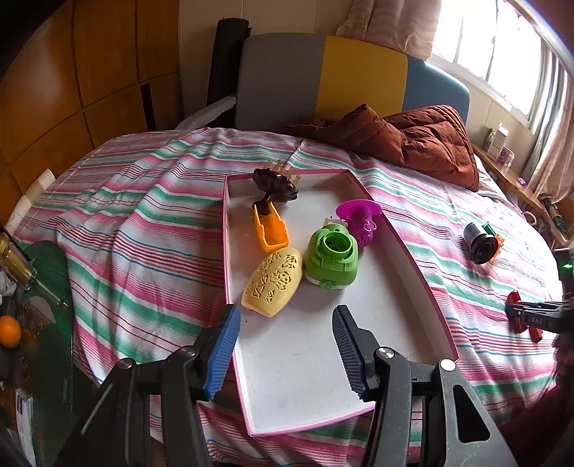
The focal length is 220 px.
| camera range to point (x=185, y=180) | 331 mm |
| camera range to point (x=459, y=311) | 199 mm |
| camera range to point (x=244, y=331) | 180 mm |
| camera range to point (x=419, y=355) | 166 mm |
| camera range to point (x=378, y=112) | 754 mm |
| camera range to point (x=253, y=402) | 141 mm |
